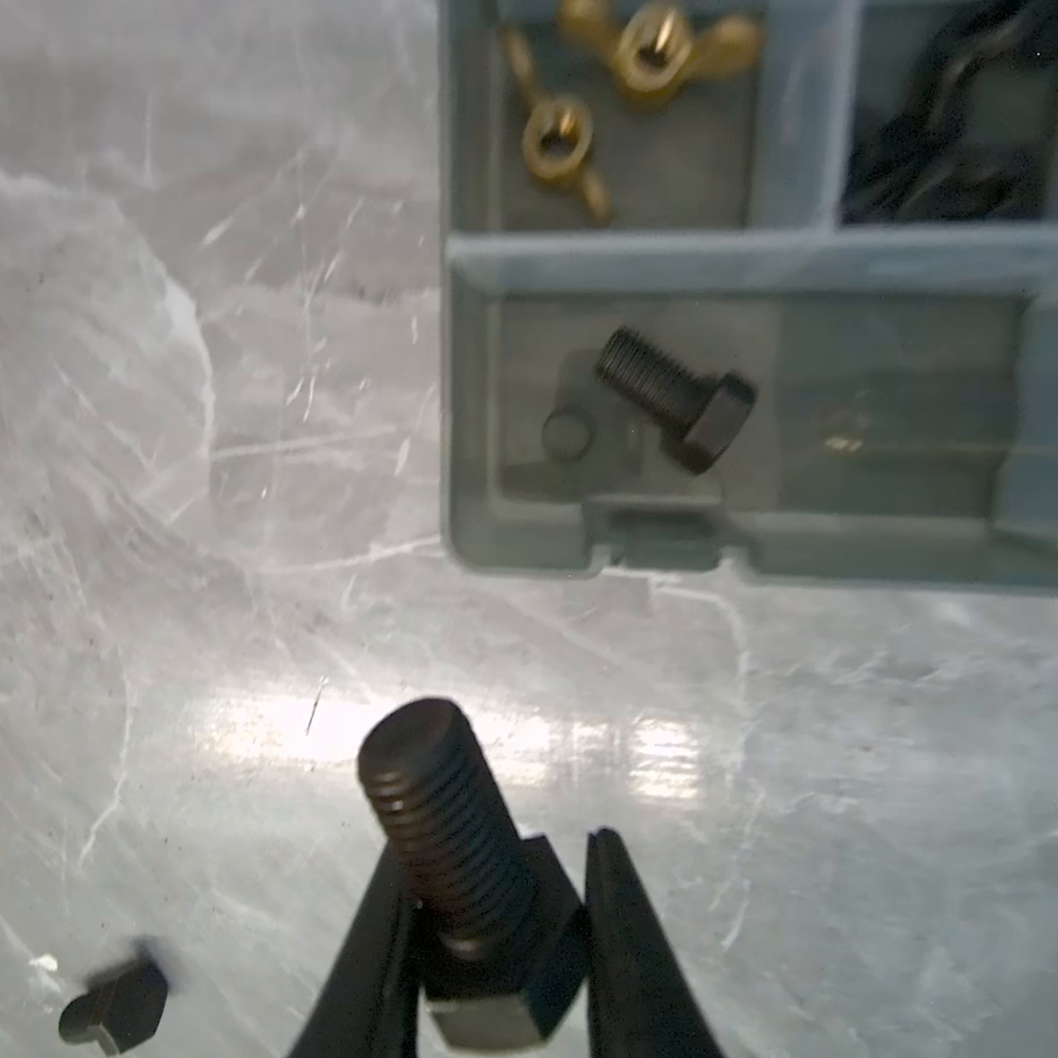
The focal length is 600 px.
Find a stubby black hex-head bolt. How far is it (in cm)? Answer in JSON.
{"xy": [701, 408], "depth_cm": 15.7}
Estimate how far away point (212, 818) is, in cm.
22.9
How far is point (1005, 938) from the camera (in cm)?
19.6
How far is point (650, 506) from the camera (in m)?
0.181
